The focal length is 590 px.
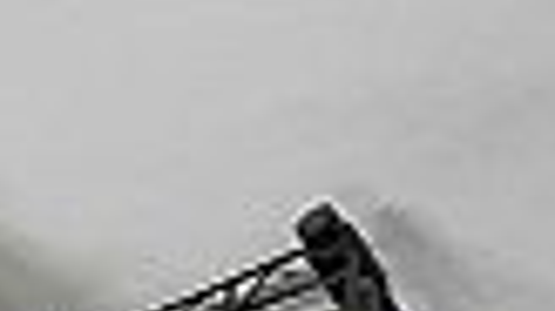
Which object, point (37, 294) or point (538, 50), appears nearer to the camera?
point (538, 50)

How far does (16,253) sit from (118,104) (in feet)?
0.55

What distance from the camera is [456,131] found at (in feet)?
1.20

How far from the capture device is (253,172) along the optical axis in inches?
15.54

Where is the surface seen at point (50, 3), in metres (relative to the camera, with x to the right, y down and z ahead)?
(-0.141, -0.095, 0.360)

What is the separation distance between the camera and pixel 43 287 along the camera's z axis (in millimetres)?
459

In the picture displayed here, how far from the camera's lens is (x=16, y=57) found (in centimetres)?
37.6

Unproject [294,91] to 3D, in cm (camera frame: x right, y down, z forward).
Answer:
(0.9, -3.8, 36.3)

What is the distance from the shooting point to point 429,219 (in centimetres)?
39.3

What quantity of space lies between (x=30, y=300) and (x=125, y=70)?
22.8 centimetres

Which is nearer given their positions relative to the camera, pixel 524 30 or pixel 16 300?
pixel 524 30

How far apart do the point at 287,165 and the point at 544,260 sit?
0.17 metres

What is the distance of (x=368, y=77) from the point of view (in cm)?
35.5

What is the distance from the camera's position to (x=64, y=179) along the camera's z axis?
16.24 inches

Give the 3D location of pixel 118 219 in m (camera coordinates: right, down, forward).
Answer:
(-0.117, 0.047, 0.421)

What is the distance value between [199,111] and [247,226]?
8.9 centimetres

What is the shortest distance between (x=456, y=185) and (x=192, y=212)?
6.81 inches

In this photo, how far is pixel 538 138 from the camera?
360 millimetres

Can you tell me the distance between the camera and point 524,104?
0.35 m

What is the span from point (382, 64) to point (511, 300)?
18.4 cm
